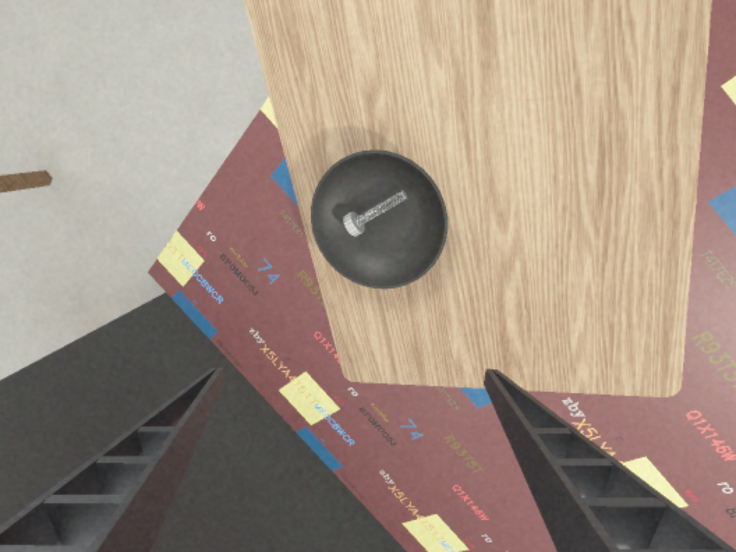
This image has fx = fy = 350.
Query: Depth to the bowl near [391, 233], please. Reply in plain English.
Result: The depth is 36.1 cm.
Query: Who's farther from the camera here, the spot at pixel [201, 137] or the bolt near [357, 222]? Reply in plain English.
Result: Looks like the spot at pixel [201, 137].
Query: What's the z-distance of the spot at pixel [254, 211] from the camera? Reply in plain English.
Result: Close to 40.5 cm.
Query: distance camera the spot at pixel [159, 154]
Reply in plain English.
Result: 131.8 cm.
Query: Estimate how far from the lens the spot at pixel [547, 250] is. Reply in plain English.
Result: That's 32.7 cm.
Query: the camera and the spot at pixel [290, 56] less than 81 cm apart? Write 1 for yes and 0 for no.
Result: 1
